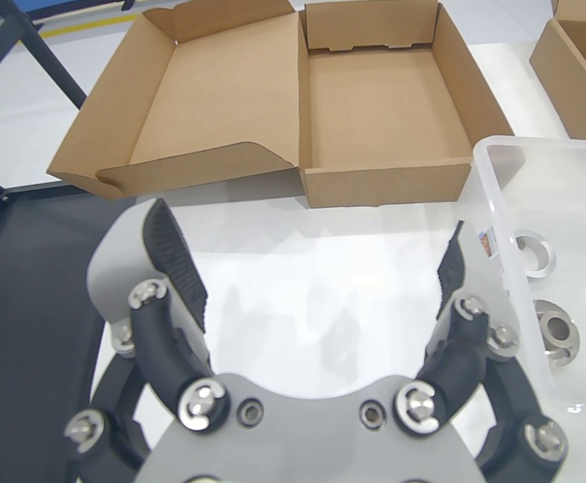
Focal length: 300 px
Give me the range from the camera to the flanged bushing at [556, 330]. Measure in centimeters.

24.9 cm.

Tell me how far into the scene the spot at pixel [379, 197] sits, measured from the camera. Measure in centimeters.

30.1 cm.

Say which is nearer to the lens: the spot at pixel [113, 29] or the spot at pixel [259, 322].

The spot at pixel [259, 322].

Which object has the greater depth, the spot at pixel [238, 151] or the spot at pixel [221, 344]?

The spot at pixel [221, 344].

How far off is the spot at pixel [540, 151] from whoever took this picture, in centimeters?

23.1 cm.

